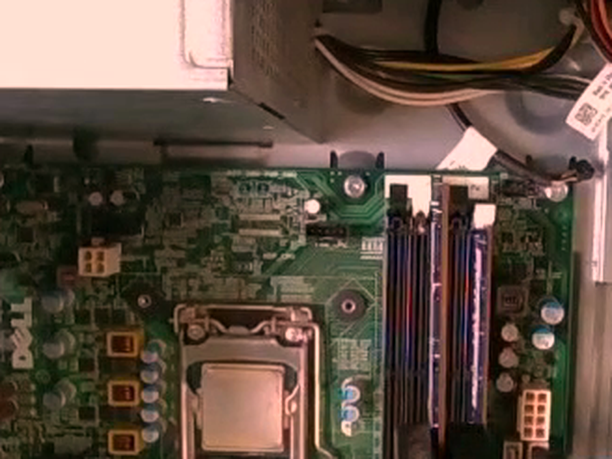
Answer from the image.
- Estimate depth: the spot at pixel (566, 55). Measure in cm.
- The spot at pixel (566, 55) is at a depth of 25.8cm.
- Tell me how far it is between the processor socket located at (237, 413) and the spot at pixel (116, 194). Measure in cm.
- The direct distance between the processor socket located at (237, 413) and the spot at pixel (116, 194) works out to 8.9cm.
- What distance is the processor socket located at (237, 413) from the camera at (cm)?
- The processor socket located at (237, 413) lies at roughly 27.1cm from the camera.
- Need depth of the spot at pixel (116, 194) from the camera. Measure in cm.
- The camera is separated from the spot at pixel (116, 194) by 26.6cm.
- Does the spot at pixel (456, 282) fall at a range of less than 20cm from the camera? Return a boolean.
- false
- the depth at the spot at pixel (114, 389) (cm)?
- The distance between the lens and the spot at pixel (114, 389) is 27.5cm.
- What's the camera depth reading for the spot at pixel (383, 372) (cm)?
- The depth of the spot at pixel (383, 372) is 26.9cm.
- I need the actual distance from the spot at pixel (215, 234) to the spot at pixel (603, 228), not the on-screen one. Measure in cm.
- The straight-line distance between the spot at pixel (215, 234) and the spot at pixel (603, 228) is 14.2cm.
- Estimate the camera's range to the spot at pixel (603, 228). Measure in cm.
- The spot at pixel (603, 228) sits 26.1cm from the camera.
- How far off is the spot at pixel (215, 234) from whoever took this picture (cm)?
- The estimated depth of the spot at pixel (215, 234) from the camera is 27.3cm.
